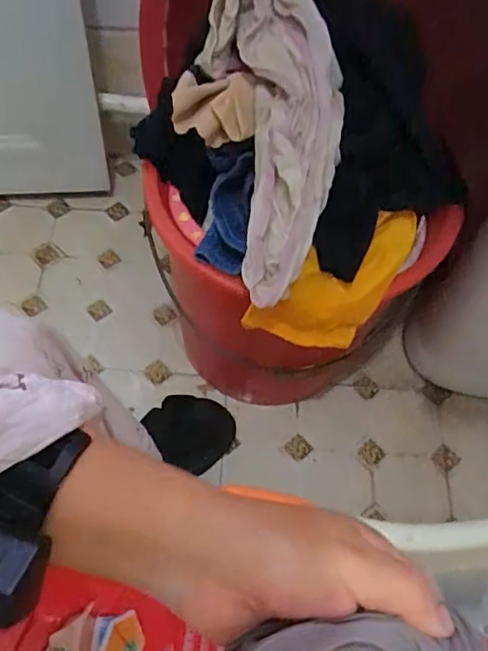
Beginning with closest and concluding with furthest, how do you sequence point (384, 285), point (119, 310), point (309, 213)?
1. point (309, 213)
2. point (384, 285)
3. point (119, 310)

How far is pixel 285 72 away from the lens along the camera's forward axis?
0.494 m

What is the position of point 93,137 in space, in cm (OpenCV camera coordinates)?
(-22.7, -27.6, 86.2)

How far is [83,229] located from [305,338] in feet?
1.707

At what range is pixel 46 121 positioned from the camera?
817 millimetres

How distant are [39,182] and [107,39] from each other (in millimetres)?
235

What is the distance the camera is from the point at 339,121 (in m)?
0.469

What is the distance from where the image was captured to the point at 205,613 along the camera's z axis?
0.732ft

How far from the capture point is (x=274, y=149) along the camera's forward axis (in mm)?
460

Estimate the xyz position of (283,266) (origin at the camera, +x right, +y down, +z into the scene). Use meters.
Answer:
(0.030, -0.046, 0.466)

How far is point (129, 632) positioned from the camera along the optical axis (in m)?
0.388

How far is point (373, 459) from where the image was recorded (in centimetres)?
76.7

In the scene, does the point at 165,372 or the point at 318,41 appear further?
the point at 165,372

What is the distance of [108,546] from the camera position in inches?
8.96

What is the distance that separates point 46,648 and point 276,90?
1.519ft

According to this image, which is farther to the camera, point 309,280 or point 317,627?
point 309,280

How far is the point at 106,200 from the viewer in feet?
3.234

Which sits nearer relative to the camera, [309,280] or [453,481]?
[309,280]

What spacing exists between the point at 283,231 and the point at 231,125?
0.095m

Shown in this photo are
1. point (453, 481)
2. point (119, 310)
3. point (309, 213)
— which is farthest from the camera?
point (119, 310)

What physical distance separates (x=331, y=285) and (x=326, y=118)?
0.437ft

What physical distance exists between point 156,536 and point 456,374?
69.2 cm

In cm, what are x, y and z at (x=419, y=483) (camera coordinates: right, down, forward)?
(23.3, 21.4, 75.2)
